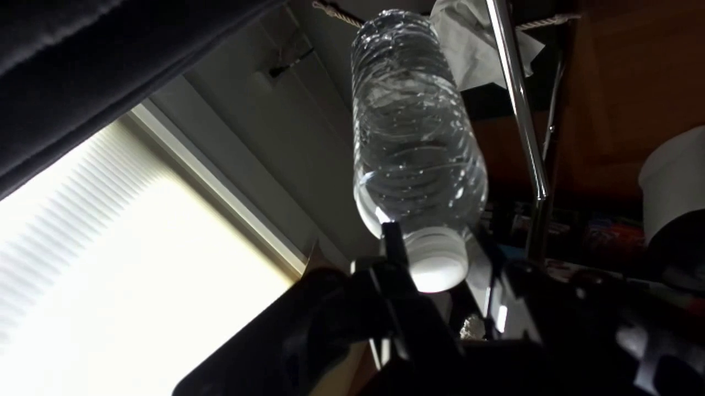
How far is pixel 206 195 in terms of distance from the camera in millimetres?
993

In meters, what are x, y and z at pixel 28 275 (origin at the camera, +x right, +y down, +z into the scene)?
(-0.574, 0.135, 0.711)

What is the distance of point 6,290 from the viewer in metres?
0.686

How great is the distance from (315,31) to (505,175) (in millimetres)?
1102

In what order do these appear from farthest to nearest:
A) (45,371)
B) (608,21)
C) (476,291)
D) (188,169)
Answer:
(608,21) → (188,169) → (45,371) → (476,291)

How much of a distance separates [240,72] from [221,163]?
0.917 feet

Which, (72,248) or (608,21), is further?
(608,21)

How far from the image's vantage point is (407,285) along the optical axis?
107 mm

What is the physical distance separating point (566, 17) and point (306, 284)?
35.10 inches

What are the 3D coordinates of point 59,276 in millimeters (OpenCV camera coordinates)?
(-546, 143, 745)

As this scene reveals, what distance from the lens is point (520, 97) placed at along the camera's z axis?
45.2cm

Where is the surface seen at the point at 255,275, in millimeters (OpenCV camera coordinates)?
(-270, 209, 1096)

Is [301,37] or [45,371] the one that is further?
[301,37]

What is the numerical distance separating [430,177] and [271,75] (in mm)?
1100

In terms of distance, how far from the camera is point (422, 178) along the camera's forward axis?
0.175 m

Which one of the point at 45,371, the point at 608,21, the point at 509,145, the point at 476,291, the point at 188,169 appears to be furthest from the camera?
the point at 509,145

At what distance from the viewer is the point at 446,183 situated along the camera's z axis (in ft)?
0.569

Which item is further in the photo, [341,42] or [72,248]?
[341,42]

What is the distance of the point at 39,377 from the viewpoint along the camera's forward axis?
71.3cm

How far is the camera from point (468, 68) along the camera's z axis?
88.0 cm

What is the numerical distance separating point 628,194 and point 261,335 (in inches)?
73.88

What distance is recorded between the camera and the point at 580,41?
1231mm

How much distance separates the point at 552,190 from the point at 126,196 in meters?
0.806
